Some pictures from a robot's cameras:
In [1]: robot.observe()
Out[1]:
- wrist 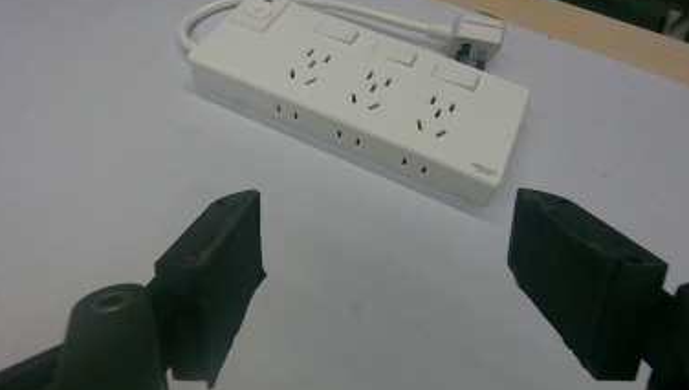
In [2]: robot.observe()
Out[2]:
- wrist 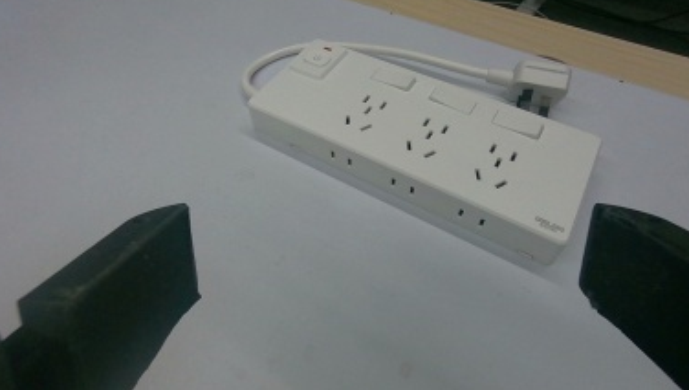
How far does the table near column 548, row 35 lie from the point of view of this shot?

37.5 centimeters.

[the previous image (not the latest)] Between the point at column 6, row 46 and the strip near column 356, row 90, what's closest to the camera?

The strip near column 356, row 90.

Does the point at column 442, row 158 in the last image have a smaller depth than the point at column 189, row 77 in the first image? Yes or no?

Yes.

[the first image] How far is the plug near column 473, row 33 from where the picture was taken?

27.2 centimeters.

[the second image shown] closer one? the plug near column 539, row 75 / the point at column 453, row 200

The point at column 453, row 200.

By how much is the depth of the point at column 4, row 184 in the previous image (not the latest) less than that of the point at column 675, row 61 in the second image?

11.1 centimeters.

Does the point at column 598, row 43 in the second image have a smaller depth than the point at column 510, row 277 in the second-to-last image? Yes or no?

No.

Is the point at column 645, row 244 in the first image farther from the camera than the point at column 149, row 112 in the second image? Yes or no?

No.

